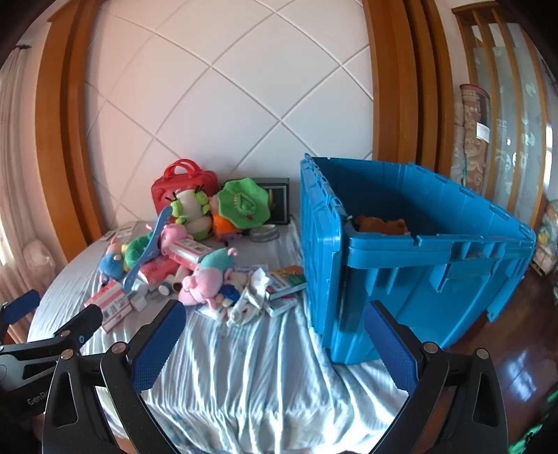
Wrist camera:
**Looking at this photo, what's the depth of the surface at column 360, row 390 in centimetres? No need to be exact. Tell me briefly.**
Around 28 cm.

**Looking at this photo, what's the depth of the surface at column 340, row 81 in centimetres? No need to be exact. Tell me briefly.**
Around 74 cm.

**Looking at this photo, what's the depth of the blue crate at column 419, row 265 in centimetres? No need to be exact. Tell me briefly.**
Around 18 cm.

**Looking at this photo, what's the depth of the surface at column 382, row 407 in centimetres? No need to be exact. Tell me briefly.**
Around 24 cm.

**Looking at this photo, what's the depth of the surface at column 304, row 395 in centimetres? No need to be exact. Tell me briefly.**
Around 29 cm.

**Looking at this photo, what's the depth of the surface at column 117, row 100 in centimetres? No need to be exact. Tell me briefly.**
Around 67 cm.

